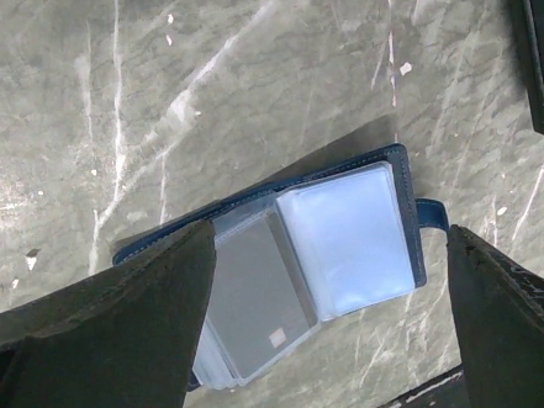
Estimate the true distance between the spot at column 448, row 398 and the tabletop seen at column 14, row 22. Use cm.
Answer:
40
Distance of the tabletop seen at column 14, row 22 from the lens in cm?
Answer:
21
Looking at this photo, what's the depth of the card holder seen at column 311, row 257 in cm?
Answer:
30
How far does the camera sit from the spot at column 469, row 326 in cm?
Answer:
12
I want to know how far the spot at column 278, row 57 is from the spot at column 316, row 300. Use cm.
Answer:
14
